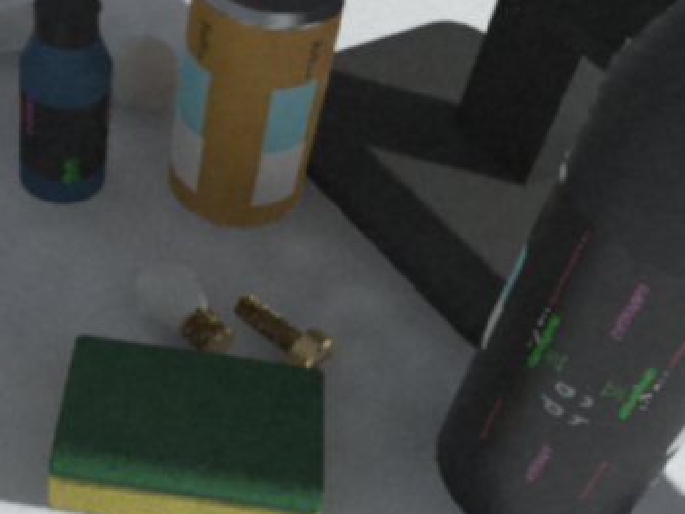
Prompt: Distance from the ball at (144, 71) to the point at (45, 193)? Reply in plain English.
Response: Estimated: 86 mm.

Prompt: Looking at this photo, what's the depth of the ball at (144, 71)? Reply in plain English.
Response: Approximately 540 mm.

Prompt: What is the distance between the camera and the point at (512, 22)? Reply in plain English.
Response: That's 539 mm.

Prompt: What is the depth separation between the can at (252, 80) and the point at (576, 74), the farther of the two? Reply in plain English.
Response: Looks like 69 mm.

